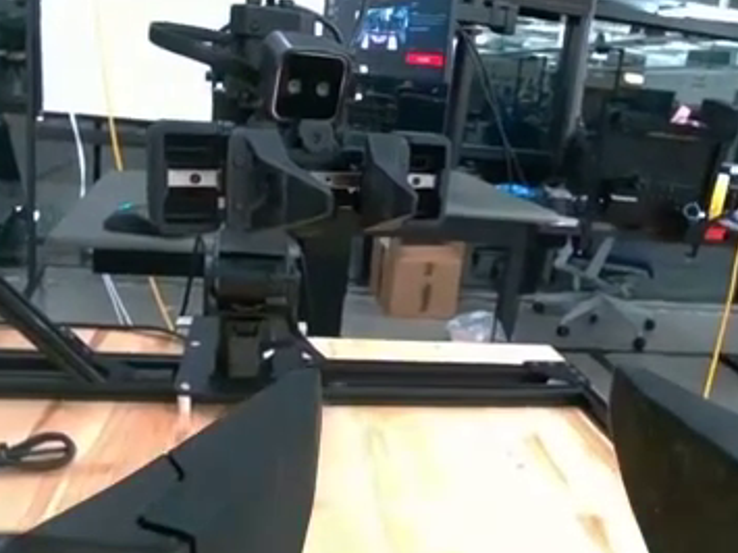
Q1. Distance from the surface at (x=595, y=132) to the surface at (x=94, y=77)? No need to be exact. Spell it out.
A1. two hundred three centimetres

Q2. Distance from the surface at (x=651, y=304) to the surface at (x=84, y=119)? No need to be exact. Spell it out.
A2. two hundred ninety-three centimetres

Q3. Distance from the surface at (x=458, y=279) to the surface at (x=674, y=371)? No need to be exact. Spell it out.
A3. one hundred nine centimetres

